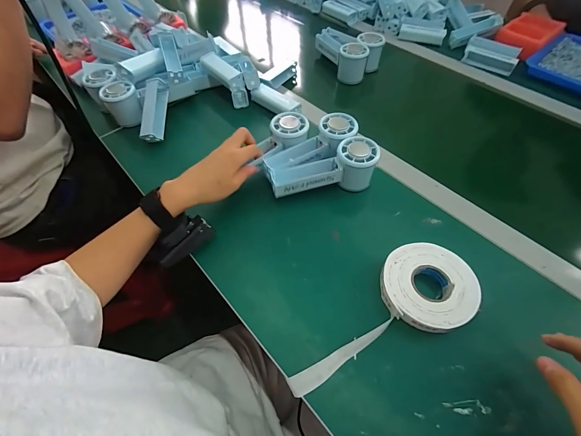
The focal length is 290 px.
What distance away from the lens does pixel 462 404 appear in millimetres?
271

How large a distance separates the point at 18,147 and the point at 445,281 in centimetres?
74.9

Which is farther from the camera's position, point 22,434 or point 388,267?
point 388,267

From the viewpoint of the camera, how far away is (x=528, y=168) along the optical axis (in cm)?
99.3

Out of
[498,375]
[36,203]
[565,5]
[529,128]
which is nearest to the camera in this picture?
[498,375]

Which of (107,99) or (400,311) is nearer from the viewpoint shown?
(400,311)

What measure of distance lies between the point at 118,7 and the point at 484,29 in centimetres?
79.0

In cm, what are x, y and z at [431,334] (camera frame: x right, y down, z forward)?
(15.2, 12.5, 30.8)

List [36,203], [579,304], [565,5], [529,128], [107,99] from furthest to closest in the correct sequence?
[529,128], [565,5], [36,203], [107,99], [579,304]

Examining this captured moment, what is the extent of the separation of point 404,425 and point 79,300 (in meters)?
0.35

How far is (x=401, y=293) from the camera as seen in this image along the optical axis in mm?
313

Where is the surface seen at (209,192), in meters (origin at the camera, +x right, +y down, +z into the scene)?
(-0.099, -0.031, 0.348)

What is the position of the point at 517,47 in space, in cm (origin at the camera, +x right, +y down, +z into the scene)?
(47.6, -35.7, 59.7)

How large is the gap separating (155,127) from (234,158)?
197 millimetres

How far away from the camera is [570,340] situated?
241mm

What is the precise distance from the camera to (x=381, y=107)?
2.985 feet

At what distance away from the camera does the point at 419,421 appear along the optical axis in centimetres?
26.4

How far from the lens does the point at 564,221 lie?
96.0 cm

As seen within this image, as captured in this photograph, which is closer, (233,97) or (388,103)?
(233,97)

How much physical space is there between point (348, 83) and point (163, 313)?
0.91m

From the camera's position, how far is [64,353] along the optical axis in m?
0.23

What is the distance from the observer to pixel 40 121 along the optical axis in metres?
0.58

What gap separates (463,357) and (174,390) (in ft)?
1.01
